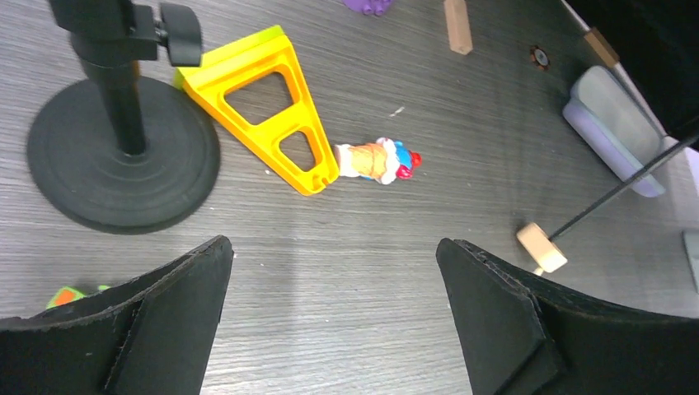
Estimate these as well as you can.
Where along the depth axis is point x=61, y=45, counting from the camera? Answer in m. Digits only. 0.248
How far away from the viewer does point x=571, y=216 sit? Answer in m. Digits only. 0.464
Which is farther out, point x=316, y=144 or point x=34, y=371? point x=316, y=144
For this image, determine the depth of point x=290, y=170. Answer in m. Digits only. 0.287
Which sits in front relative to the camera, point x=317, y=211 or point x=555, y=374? point x=555, y=374
